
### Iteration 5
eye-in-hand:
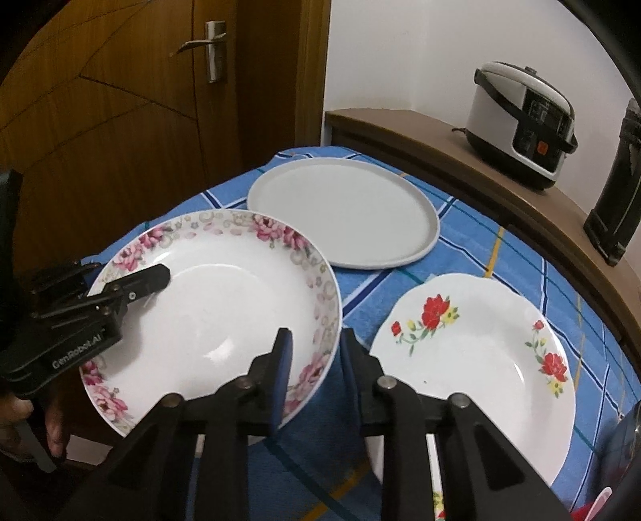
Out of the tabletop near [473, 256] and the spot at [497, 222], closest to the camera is the tabletop near [473, 256].
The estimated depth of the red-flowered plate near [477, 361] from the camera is 134mm.

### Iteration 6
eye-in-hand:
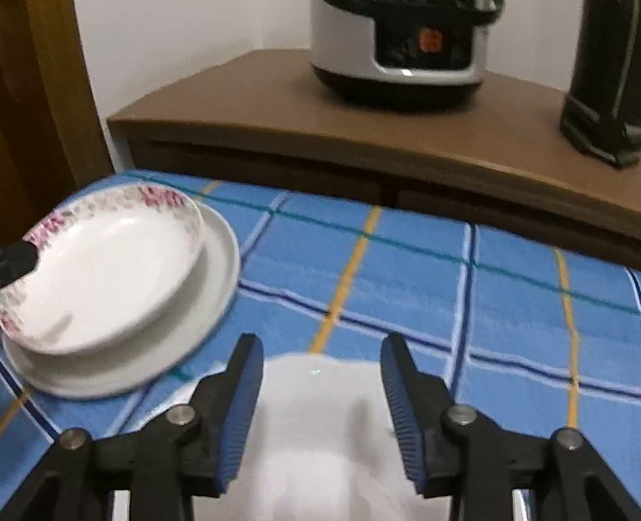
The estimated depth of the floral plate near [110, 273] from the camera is 255mm.

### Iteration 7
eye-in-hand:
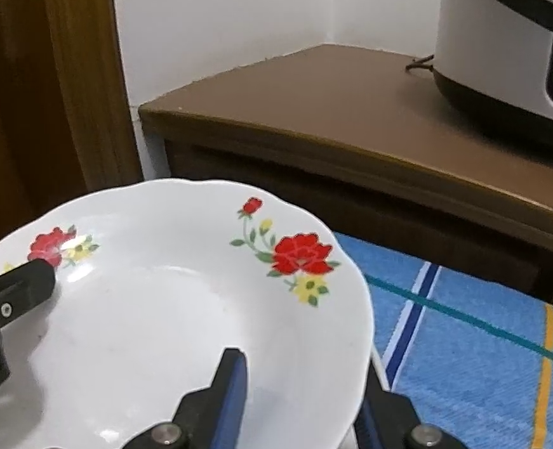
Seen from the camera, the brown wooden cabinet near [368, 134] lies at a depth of 270mm.
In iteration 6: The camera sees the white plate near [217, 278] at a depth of 252mm.
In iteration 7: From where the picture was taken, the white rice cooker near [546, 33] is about 191mm away.
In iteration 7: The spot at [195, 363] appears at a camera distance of 137mm.
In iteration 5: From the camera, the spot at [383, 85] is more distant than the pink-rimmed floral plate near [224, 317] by 300mm.
